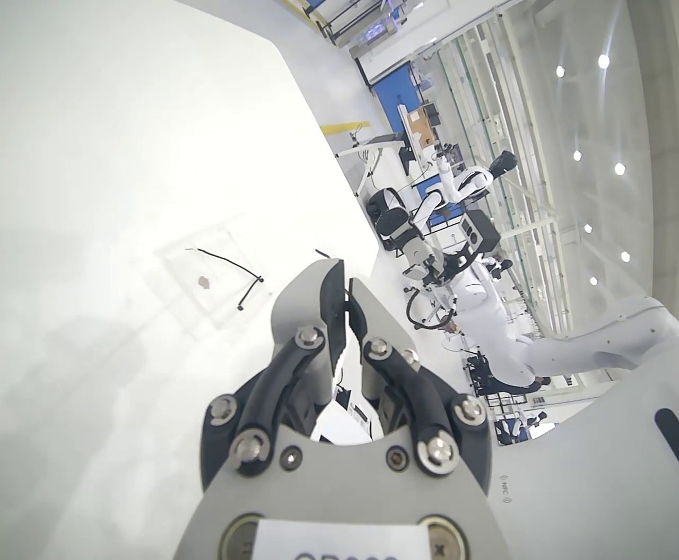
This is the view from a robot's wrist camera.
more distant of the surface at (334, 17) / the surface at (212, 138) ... surface at (334, 17)
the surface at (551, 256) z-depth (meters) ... 5.23
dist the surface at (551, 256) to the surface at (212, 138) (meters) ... 6.70
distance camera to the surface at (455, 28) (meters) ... 3.84
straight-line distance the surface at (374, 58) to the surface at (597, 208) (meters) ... 4.99
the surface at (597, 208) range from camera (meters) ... 4.48
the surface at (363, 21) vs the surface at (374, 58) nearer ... surface at (363, 21)
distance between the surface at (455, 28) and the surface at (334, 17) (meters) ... 2.02
